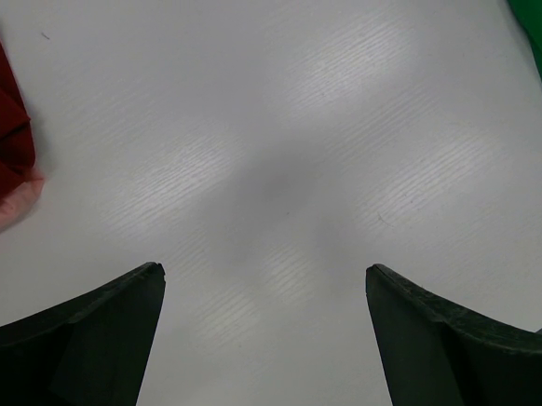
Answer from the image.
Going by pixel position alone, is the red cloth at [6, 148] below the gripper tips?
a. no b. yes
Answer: a. no
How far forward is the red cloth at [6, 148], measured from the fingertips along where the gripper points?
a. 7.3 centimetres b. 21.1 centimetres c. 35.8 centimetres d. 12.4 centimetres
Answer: d. 12.4 centimetres
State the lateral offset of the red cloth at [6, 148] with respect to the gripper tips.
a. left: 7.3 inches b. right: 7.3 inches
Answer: a. left: 7.3 inches
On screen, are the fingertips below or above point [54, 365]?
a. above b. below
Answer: a. above
